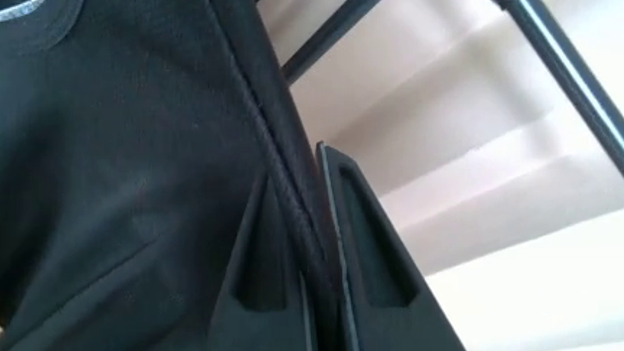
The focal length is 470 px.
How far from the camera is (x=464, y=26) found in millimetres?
569

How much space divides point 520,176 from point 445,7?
23.0cm

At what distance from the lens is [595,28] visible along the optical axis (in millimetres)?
461

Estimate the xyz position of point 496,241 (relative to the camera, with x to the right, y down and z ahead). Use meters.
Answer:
(0.266, 0.097, 0.695)

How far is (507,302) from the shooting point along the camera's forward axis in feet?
2.564

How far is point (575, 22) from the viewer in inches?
18.49

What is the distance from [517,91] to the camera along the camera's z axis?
56.1 centimetres

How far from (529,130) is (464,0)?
0.171 meters

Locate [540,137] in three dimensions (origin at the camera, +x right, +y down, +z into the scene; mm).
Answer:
(268, -44, 567)

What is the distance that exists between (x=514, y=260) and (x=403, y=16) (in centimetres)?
38.5

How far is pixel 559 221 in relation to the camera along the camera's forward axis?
0.605 metres

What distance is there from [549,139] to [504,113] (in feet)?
0.190

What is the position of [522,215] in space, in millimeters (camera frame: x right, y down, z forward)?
(276, 54, 634)

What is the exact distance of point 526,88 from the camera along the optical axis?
0.552m

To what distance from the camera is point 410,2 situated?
1.921 feet

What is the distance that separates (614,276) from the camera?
60.8 cm

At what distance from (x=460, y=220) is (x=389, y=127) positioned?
0.570ft
